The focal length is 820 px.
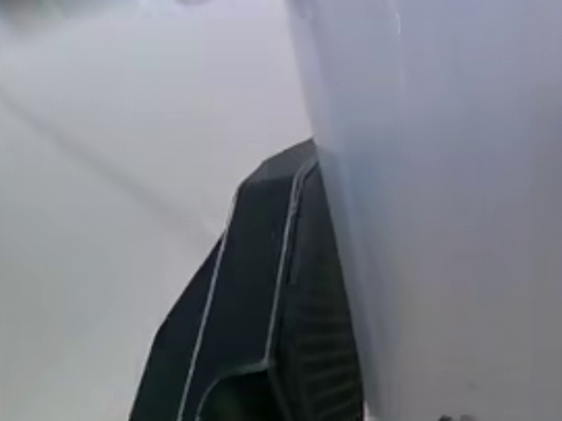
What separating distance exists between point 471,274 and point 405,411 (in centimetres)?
1.7

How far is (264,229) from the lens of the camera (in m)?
0.077

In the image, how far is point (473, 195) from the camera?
0.251 ft

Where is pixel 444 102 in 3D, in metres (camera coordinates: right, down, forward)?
(0.015, -0.010, 0.074)

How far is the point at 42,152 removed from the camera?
1.636ft

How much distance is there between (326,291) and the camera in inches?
3.08

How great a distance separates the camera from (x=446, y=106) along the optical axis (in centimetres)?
7.4

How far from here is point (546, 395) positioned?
0.083 meters

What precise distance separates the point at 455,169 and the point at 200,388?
1.18 inches

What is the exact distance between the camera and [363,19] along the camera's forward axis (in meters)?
0.073

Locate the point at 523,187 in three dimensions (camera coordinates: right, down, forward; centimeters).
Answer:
(2.3, -0.2, 7.5)

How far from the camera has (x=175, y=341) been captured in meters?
0.068

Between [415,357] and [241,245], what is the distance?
0.88 inches

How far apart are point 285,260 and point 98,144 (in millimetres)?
444

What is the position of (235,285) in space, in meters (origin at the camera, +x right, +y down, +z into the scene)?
(-0.004, 0.006, 0.071)

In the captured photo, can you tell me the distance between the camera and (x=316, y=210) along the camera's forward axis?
8.1 cm

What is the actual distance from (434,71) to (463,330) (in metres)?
0.026
